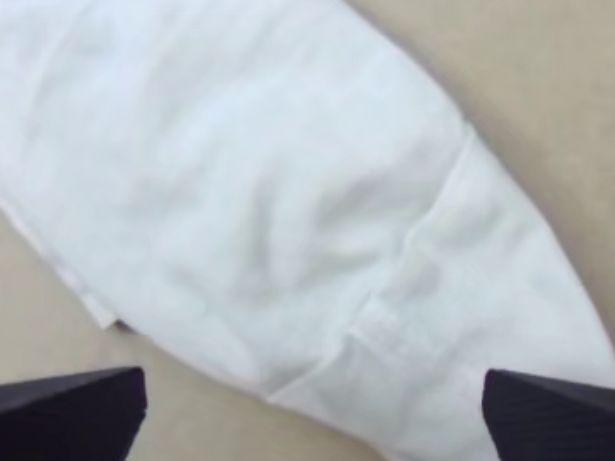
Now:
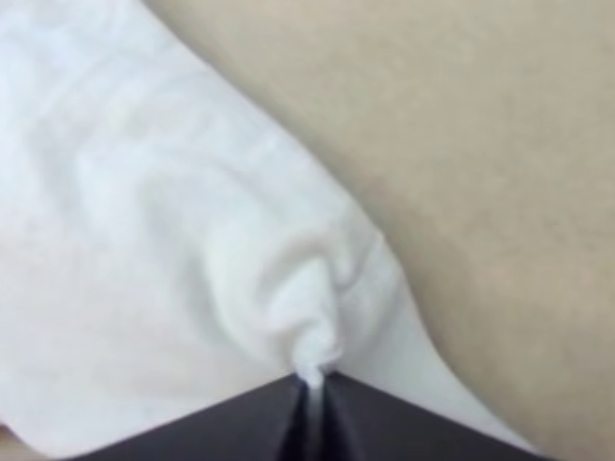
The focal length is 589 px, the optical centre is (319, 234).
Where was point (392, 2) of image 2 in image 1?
out of view
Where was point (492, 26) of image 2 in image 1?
out of view
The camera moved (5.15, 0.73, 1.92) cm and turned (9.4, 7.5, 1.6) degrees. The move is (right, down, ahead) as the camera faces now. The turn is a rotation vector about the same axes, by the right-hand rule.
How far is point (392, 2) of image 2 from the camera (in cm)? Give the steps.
In image 1: out of view, so can't triangulate
Depth ≈ 17.9 cm
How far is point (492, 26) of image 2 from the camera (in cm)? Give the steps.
In image 1: out of view, so can't triangulate
Depth ≈ 17.5 cm
